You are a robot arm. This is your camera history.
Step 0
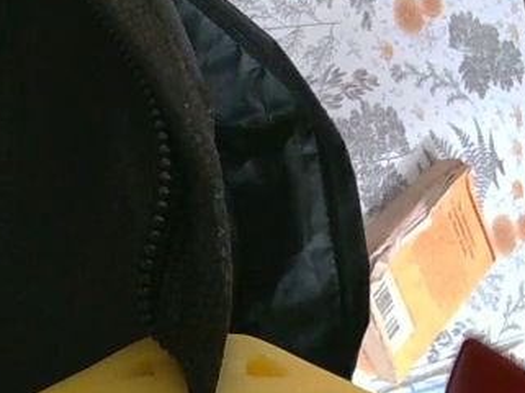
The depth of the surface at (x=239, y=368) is eight centimetres.
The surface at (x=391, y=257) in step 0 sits fifty-one centimetres from the camera.
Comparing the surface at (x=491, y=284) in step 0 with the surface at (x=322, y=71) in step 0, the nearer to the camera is the surface at (x=322, y=71) in step 0.
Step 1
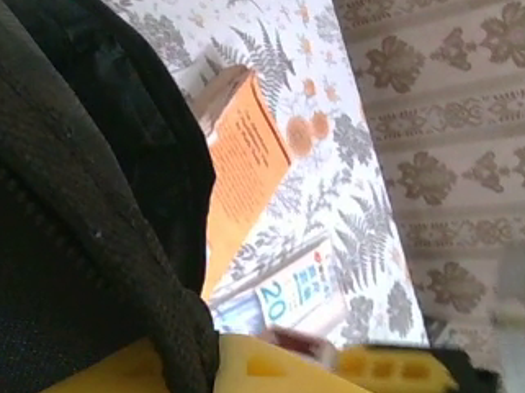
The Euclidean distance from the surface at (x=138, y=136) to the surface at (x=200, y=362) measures twenty-nine centimetres.
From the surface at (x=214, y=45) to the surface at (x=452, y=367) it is thirty-seven centimetres.
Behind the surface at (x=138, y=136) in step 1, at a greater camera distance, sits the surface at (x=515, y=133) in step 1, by thirty-six centimetres.
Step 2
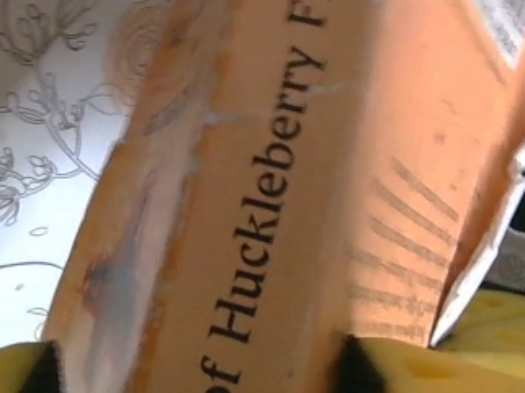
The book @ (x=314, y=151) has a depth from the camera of eight centimetres.
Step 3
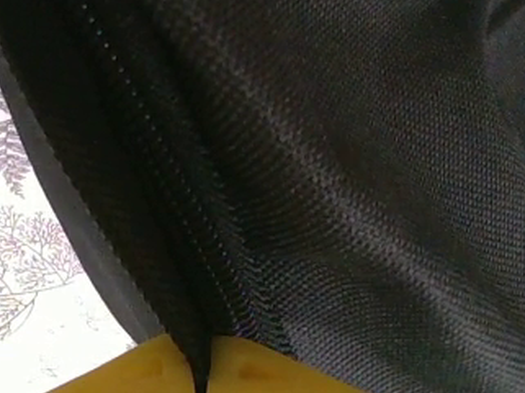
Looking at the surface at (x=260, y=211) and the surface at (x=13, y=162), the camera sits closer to the surface at (x=260, y=211).
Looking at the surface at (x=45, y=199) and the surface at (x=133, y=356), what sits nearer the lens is the surface at (x=133, y=356).
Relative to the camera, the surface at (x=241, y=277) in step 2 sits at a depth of eight centimetres.
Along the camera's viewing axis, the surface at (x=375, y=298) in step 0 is fifty centimetres out.
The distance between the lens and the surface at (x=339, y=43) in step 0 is fifty-four centimetres.
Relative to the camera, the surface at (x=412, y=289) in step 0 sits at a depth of fifty-three centimetres.
